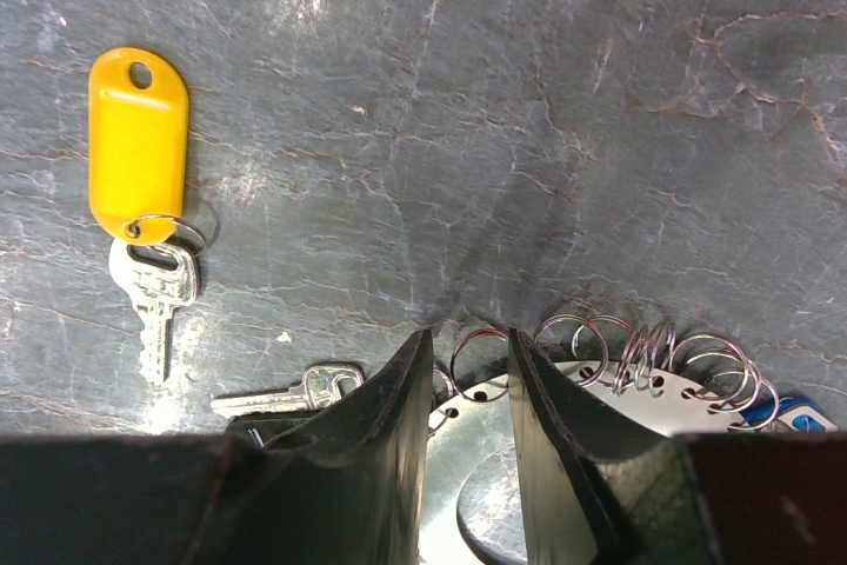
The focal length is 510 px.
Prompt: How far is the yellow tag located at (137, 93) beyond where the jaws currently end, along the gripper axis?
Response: 3.2 cm

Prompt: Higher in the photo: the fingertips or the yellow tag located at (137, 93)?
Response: the yellow tag located at (137, 93)

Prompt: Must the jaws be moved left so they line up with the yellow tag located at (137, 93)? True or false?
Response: true

